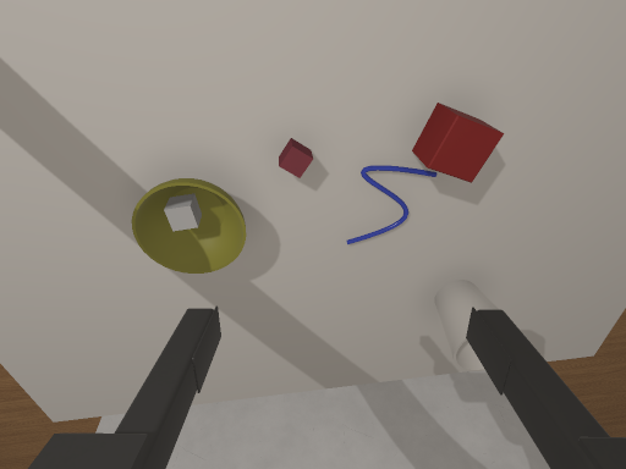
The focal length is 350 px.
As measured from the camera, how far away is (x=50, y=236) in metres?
0.38

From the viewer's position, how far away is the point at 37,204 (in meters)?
0.36

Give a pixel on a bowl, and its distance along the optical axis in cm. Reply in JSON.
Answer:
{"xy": [190, 244], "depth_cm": 39.0}

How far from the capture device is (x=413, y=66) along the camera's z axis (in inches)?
12.65

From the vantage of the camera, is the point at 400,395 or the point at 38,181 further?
the point at 400,395

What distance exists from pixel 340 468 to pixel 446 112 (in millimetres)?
619

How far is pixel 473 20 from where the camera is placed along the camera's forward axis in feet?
1.00

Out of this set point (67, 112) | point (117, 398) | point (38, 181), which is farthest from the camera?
point (117, 398)

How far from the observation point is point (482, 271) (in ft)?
1.57

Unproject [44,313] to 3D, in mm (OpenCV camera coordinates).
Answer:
(-336, 99, 440)

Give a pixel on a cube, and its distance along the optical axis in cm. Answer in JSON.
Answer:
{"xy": [184, 211], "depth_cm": 34.5}

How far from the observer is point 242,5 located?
28.2 cm

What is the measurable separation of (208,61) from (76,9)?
0.333ft

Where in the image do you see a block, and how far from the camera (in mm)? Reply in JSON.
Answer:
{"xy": [295, 158], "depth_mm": 334}

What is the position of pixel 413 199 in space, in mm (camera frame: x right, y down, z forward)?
(116, -40, 403)

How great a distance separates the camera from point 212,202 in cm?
37.3

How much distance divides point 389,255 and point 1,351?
1.736ft

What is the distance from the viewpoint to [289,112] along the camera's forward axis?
33.3 centimetres

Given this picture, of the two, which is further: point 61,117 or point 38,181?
point 38,181

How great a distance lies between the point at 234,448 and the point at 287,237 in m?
0.49
